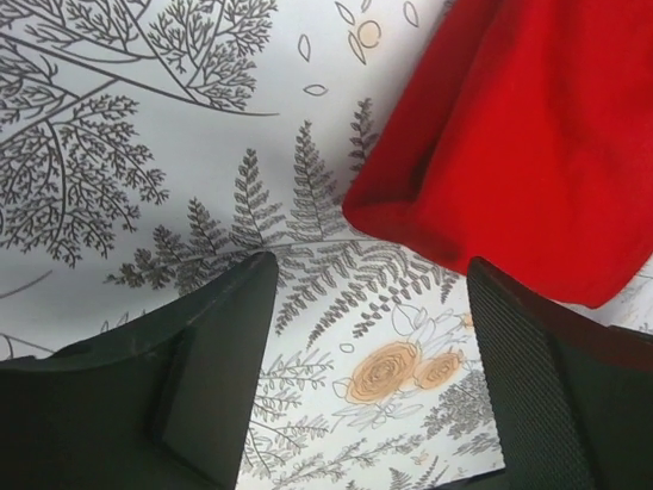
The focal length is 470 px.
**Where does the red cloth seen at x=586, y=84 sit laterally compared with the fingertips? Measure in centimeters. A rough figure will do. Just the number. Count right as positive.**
8

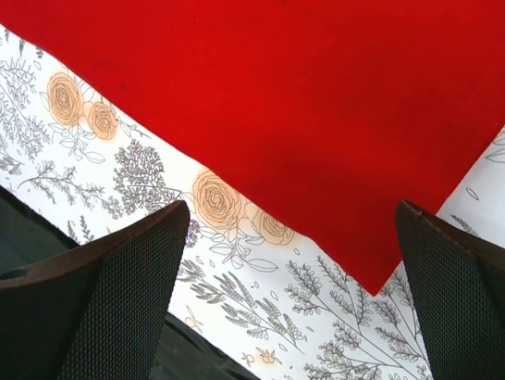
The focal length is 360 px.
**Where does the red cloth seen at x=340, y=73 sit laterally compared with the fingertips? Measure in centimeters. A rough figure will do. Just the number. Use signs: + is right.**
2

